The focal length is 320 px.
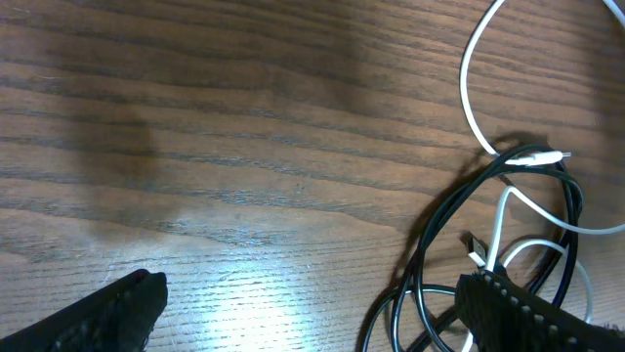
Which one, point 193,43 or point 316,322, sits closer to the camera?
point 193,43

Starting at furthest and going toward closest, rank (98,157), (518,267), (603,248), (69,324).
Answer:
1. (603,248)
2. (518,267)
3. (98,157)
4. (69,324)

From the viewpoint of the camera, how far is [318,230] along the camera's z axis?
0.155 metres

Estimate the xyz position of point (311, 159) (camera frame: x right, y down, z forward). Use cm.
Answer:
(-0.2, -0.8, 14.7)

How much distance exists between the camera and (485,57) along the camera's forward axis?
0.166 metres

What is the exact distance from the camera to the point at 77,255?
12.4 cm

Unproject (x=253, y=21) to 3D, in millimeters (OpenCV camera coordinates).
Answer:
(-25, -63, 128)

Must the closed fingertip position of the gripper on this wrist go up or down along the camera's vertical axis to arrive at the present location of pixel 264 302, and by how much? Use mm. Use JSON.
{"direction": "down", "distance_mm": 27}

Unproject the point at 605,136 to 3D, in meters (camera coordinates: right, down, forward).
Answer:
(0.192, -0.026, 0.207)

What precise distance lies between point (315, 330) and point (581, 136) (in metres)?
0.203

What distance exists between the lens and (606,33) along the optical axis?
190mm

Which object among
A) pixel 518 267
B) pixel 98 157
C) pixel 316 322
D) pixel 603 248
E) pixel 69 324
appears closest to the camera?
pixel 69 324

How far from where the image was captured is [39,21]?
0.351 ft

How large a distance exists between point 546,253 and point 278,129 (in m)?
0.199

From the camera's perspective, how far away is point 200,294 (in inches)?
5.61

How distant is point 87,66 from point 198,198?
6.3cm

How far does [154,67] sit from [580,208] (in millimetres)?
260

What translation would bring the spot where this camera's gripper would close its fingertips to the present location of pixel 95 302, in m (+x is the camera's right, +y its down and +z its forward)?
(-0.048, -0.005, -0.025)

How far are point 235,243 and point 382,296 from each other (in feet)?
0.286

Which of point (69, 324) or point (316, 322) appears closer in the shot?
point (69, 324)

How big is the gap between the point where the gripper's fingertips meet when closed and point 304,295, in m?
0.069

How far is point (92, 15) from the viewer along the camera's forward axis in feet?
0.365

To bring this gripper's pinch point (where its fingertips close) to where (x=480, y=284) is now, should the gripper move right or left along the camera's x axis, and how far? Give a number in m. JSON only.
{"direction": "right", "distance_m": 0.048}

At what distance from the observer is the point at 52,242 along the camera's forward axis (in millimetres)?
121

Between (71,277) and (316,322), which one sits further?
(316,322)

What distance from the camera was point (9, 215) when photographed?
0.376 ft

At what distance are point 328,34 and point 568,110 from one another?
16.1 cm
